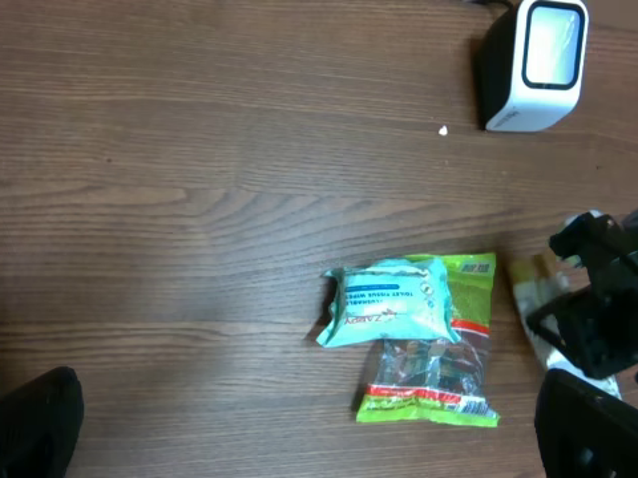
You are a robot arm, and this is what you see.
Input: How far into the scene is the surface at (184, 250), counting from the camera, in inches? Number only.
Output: 15.6
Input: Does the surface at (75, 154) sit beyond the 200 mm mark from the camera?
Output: Yes
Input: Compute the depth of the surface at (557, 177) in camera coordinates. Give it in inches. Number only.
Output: 20.7
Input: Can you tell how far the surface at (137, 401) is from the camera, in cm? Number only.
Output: 36.6
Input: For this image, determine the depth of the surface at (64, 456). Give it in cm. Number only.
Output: 8.7
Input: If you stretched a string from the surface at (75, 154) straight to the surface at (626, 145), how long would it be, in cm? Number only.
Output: 64.2
